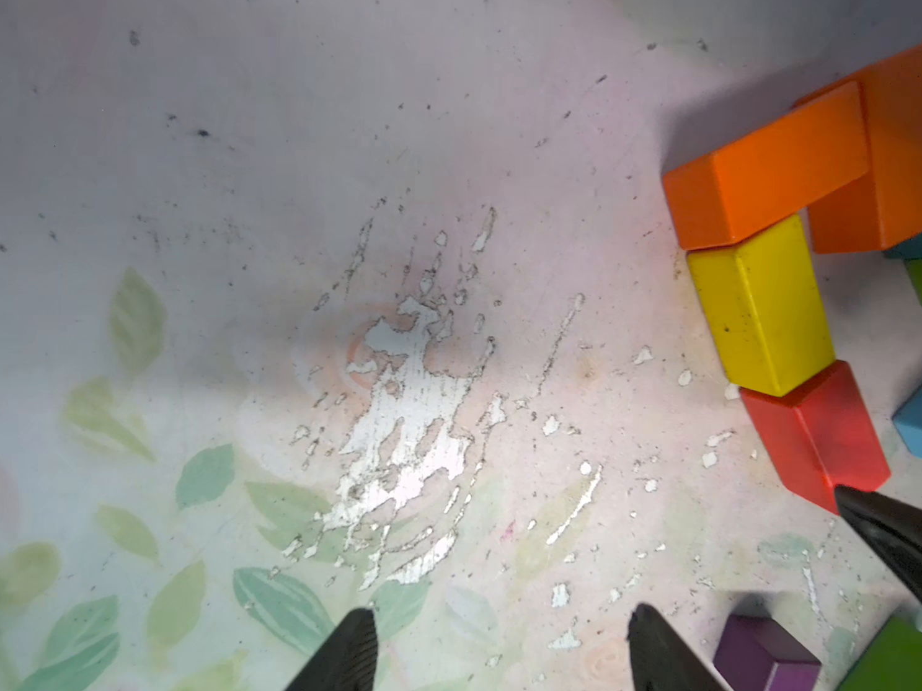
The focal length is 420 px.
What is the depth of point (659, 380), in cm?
18.0
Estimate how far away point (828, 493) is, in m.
0.174
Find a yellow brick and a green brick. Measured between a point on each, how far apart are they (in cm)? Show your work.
Yellow brick: pixel (756, 281), depth ≈ 15.0 cm
Green brick: pixel (908, 681), depth ≈ 22.1 cm
Difference in the image plane ≈ 22.3 cm
Depth difference = 22.1 − 15.0 = 7.1 cm
Distance = √(difference in the image plane² + depth difference²) = √(22.3² + 7.1²) = 23.4 cm
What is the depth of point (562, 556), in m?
0.187
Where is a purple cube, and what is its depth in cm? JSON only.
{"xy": [764, 663], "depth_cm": 19.4}
